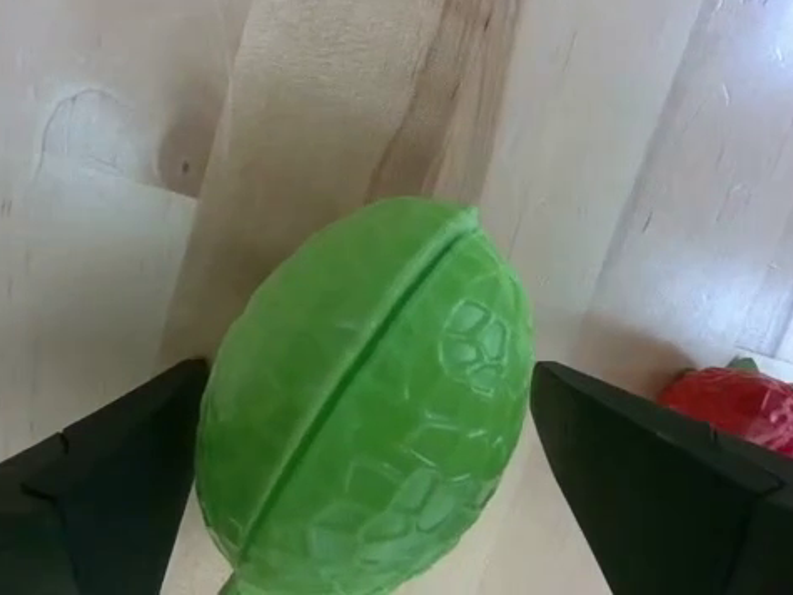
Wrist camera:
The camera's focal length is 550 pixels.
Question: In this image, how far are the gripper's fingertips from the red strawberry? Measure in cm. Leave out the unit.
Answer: 7.3

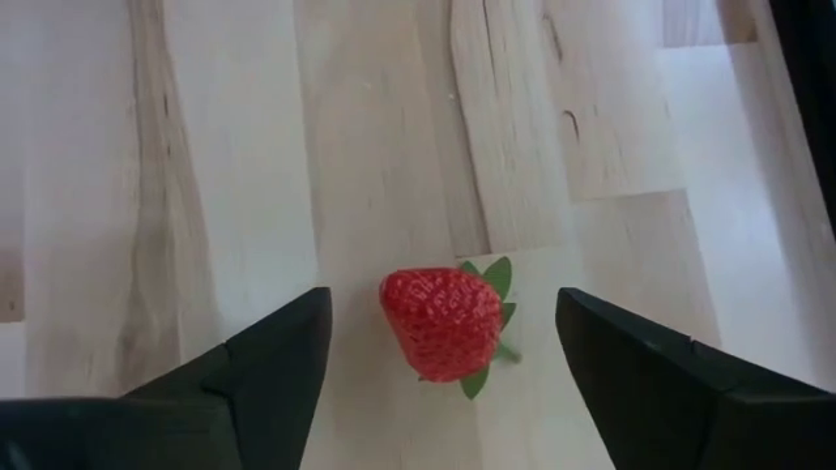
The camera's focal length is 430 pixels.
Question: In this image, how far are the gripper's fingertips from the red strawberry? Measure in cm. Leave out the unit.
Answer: 0.4

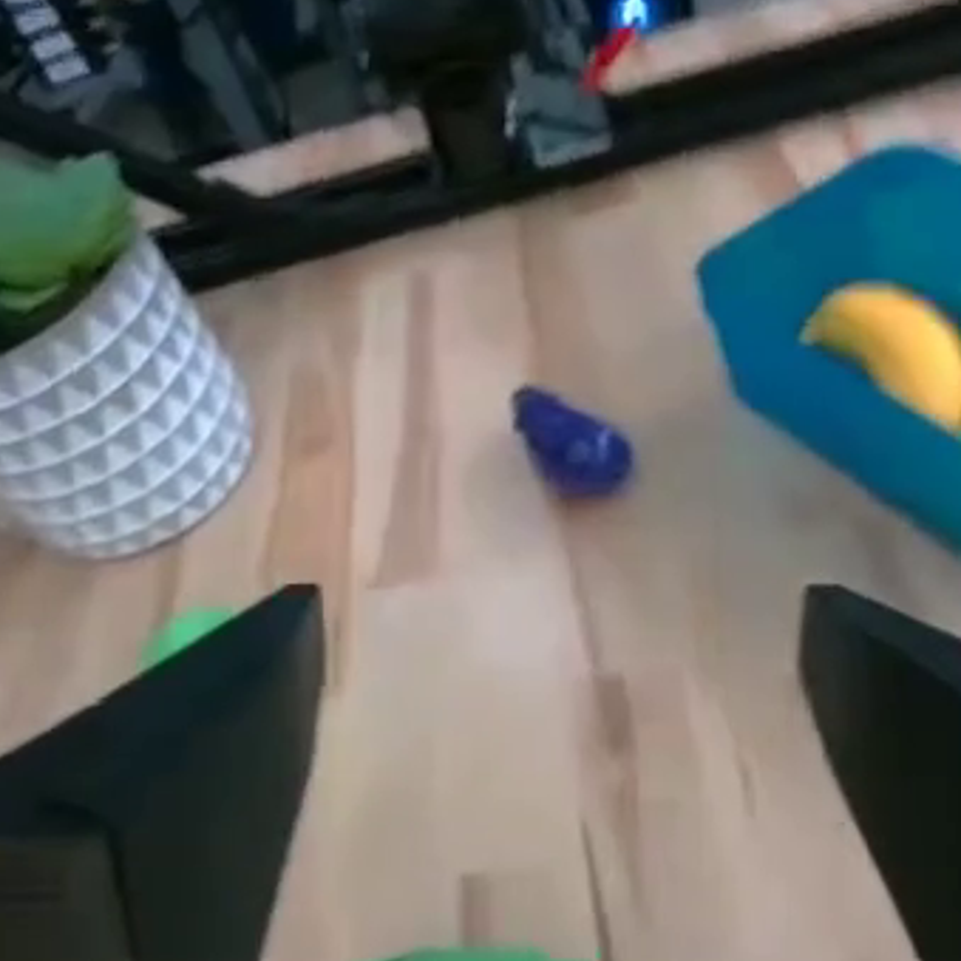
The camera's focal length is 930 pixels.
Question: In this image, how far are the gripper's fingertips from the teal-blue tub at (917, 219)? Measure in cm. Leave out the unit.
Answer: 38.5

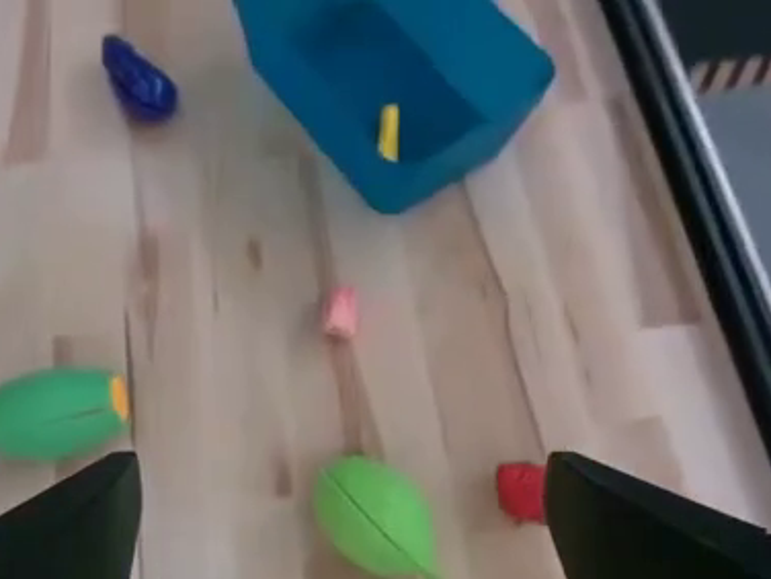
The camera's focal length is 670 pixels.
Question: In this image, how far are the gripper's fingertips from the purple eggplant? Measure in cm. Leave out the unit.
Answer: 39.3

